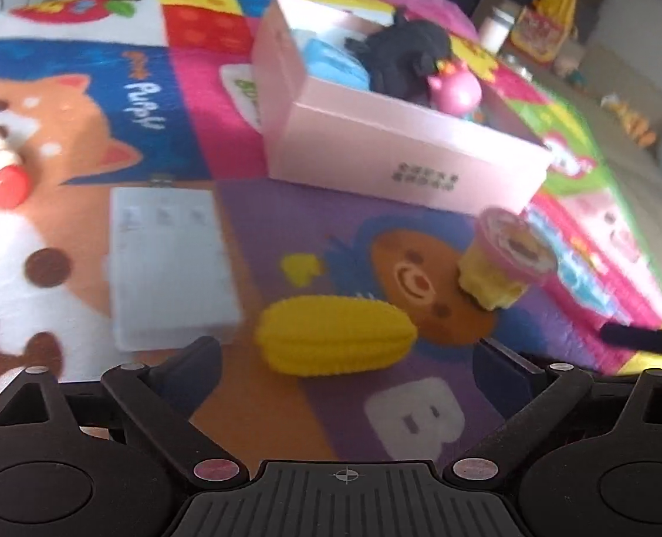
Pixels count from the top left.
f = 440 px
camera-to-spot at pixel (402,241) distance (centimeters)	25.9
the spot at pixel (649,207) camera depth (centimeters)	99.9
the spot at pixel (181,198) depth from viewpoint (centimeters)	19.1
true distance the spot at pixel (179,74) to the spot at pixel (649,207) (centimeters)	123.7
